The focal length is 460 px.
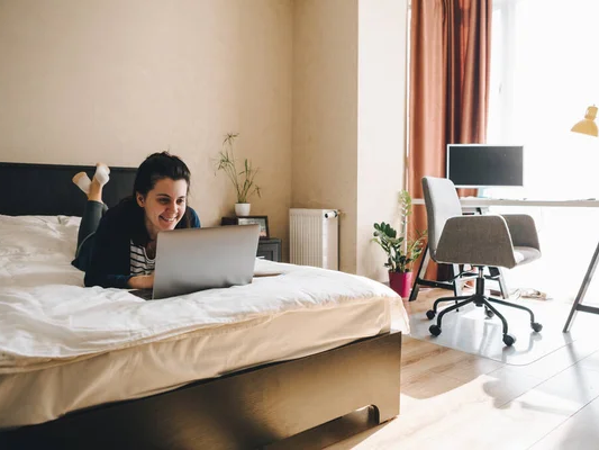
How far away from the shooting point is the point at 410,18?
396 cm

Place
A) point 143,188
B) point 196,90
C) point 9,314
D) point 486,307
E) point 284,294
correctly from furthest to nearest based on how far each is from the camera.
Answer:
point 196,90, point 486,307, point 143,188, point 284,294, point 9,314

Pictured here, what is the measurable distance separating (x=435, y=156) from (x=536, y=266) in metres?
1.27

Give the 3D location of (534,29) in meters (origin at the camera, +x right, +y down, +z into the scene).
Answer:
(1.99, -1.65, 3.84)

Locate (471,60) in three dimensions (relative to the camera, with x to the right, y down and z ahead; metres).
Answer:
(1.49, -1.43, 3.95)

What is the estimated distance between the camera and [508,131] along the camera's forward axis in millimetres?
3978

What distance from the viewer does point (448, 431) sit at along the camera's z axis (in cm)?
149

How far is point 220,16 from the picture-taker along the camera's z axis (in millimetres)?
3647

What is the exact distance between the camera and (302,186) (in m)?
4.03

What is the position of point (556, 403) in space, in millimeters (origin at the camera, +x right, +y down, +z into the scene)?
(958, 663, 1686)

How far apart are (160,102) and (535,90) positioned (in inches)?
120

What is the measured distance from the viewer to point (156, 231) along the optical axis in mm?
1701

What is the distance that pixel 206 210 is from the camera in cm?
361

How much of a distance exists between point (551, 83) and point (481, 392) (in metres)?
2.97

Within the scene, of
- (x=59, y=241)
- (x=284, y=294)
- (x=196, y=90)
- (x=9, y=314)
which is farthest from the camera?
(x=196, y=90)

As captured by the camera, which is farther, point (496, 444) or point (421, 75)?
point (421, 75)

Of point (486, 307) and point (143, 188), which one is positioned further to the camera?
point (486, 307)

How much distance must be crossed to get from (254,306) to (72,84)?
2.50 m

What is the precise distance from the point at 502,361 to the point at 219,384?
1.56 meters

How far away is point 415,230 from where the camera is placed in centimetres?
402

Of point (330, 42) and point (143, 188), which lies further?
point (330, 42)

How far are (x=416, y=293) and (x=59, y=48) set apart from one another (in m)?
2.96

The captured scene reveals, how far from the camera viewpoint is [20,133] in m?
2.85
